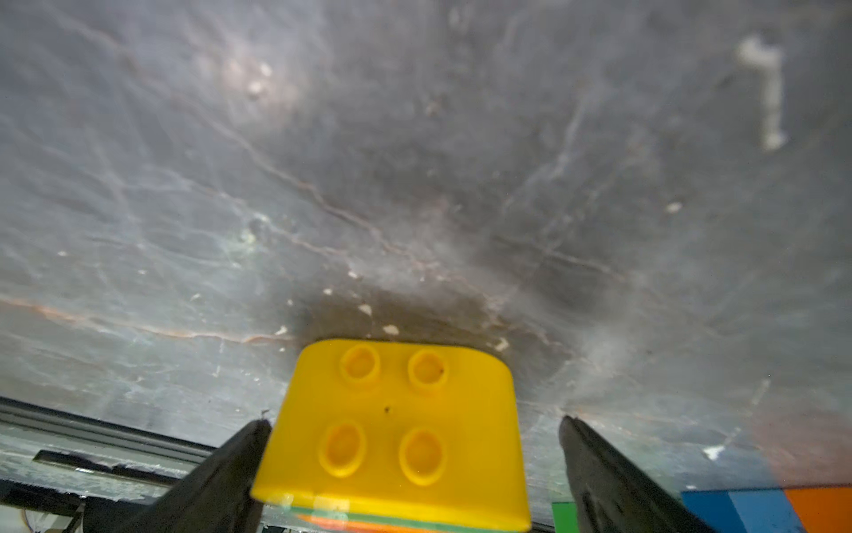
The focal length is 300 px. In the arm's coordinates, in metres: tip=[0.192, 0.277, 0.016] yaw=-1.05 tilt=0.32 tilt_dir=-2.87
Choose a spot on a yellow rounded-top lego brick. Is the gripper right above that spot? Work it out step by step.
Yellow rounded-top lego brick: at (395, 439)
Spot straight below the gripper: (422, 401)
Offset right in the picture ~ -0.005 m
Offset up in the picture ~ 0.034 m (measured in the arm's xy plane; from this camera angle, the point appears below the landing spot)
Picture right, in the arm's axes = (cos(yaw), sin(yaw)) = (cos(-1.05), sin(-1.05)) = (0.498, -0.867)
Picture up, in the arm's axes = (-sin(yaw), cos(yaw)) = (0.867, 0.498)
Move = offset right * picture right + offset up * picture up = -0.005 * (0.498, -0.867) + 0.034 * (0.867, 0.498) = (0.027, 0.021) m
Goal = tip + move = (0.192, 0.277) + (0.027, 0.021) = (0.219, 0.298) m
Length of the move = sqrt(0.027**2 + 0.021**2) = 0.034 m
Lined up (within 0.02 m)? 0.034 >= 0.02, so no
